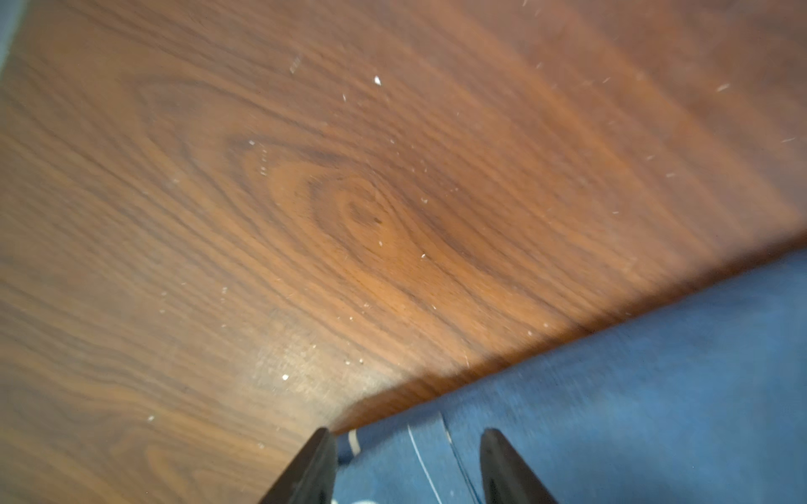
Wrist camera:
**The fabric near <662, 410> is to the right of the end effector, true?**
Yes.

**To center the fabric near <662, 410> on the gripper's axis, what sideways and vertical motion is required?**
Right 0.144 m, down 0.051 m.

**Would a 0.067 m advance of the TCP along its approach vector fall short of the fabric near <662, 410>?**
No.

